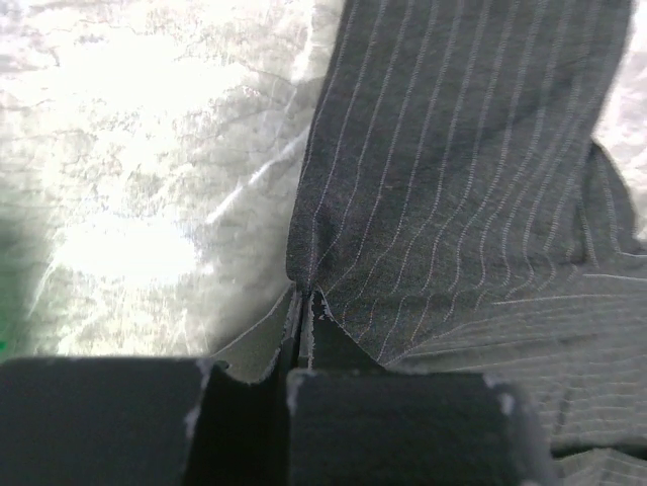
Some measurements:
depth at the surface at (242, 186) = 201 millimeters
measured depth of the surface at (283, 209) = 210 millimeters
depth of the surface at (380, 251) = 223 millimeters
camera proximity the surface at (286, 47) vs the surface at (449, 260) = the surface at (286, 47)
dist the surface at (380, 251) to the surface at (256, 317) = 80 millimeters
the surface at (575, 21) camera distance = 203 millimeters
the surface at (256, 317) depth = 226 millimeters
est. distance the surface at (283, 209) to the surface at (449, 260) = 100 millimeters
